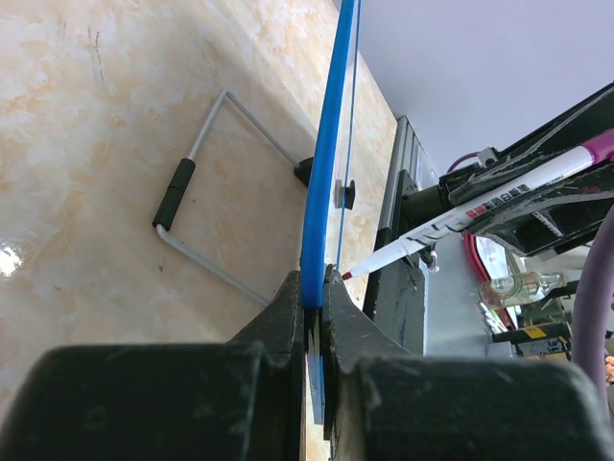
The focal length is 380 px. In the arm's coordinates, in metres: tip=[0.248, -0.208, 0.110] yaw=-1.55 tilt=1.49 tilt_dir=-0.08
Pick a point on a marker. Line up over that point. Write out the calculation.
Marker: pixel (596, 151)
Where the gripper would land: (168, 330)
Offset right in the picture ≈ 0.068 m
Offset up in the picture ≈ 0.057 m
Picture right, in the arm's axes = (cos(yaw), sin(yaw)) = (cos(-1.55), sin(-1.55)) = (0.021, -1.000)
Picture up, in the arm's axes = (-sin(yaw), cos(yaw)) = (1.000, 0.021)
Move = offset right * picture right + offset up * picture up = 0.068 * (0.021, -1.000) + 0.057 * (1.000, 0.021) = (0.058, -0.067) m
Goal = tip + move = (0.248, -0.208) + (0.058, -0.067) = (0.306, -0.275) m
Distance to move = sqrt(0.058^2 + (-0.067)^2) = 0.089 m
Lined up before the move (within 0.02 m)? 0.089 >= 0.02, so no
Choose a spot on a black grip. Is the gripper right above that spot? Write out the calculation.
Black grip: pixel (167, 210)
Where the gripper would land: (168, 330)
Offset right in the picture ≈ -0.021 m
Offset up in the picture ≈ 0.066 m
Picture right, in the arm's axes = (cos(yaw), sin(yaw)) = (cos(-1.55), sin(-1.55)) = (0.021, -1.000)
Picture up, in the arm's axes = (-sin(yaw), cos(yaw)) = (1.000, 0.021)
Move = offset right * picture right + offset up * picture up = -0.021 * (0.021, -1.000) + 0.066 * (1.000, 0.021) = (0.066, 0.022) m
Goal = tip + move = (0.248, -0.208) + (0.066, 0.022) = (0.314, -0.186) m
Distance to move = sqrt(0.066^2 + 0.022^2) = 0.070 m
Lined up (within 0.02 m)? 0.070 >= 0.02, so no
